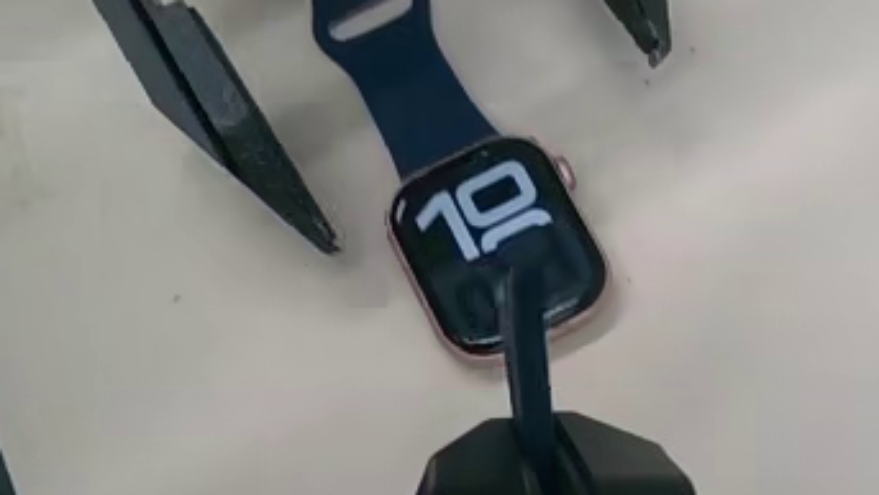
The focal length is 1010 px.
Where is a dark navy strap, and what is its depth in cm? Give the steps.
Pixel: (424, 116)
Endpoints: (335, 61), (430, 15)
Size in pixels = √((430 − 335)² + (61 − 15)²) = 106 px
Actual size ≈ 2.4 cm
Depth = focal length × actual size / size in pixels = 1010 × 2.4 / 106 = 22.9 cm
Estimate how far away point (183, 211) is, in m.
0.22
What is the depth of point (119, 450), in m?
0.20
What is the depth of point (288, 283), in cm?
20.5
